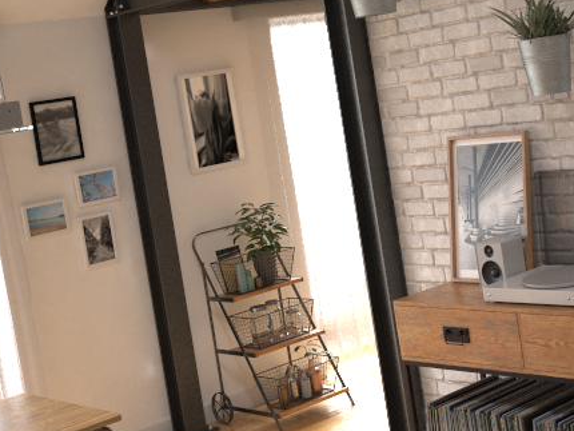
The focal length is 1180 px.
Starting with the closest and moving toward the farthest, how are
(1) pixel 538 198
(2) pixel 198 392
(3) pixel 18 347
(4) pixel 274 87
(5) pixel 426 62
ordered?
(1) pixel 538 198 → (5) pixel 426 62 → (3) pixel 18 347 → (2) pixel 198 392 → (4) pixel 274 87

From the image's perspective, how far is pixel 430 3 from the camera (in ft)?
15.5

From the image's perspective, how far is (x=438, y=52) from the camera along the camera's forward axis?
187 inches

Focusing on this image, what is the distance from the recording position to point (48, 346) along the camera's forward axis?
6344mm

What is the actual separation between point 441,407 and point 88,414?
131 centimetres

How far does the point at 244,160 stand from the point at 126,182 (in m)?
0.80

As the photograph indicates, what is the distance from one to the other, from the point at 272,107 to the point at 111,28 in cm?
118

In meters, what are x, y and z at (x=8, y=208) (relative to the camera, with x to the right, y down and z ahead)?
(-1.40, -0.04, 6.15)

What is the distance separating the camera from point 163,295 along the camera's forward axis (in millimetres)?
6573

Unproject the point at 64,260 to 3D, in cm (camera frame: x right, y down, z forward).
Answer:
(-116, 23, 640)

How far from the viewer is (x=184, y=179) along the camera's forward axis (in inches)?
270

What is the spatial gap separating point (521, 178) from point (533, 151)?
11cm

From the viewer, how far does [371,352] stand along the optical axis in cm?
758

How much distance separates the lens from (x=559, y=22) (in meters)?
4.02

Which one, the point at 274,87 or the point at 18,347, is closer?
the point at 18,347

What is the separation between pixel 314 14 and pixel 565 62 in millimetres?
3552

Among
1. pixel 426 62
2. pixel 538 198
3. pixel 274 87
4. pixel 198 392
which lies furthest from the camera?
pixel 274 87

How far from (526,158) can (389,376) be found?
1352 mm

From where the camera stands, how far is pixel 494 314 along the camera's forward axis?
416cm

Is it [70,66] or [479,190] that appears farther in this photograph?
[70,66]

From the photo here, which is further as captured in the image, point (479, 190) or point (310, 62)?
point (310, 62)

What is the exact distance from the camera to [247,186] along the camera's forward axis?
23.4 feet

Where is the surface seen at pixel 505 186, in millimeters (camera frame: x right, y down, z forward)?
(840, -112, 4511)
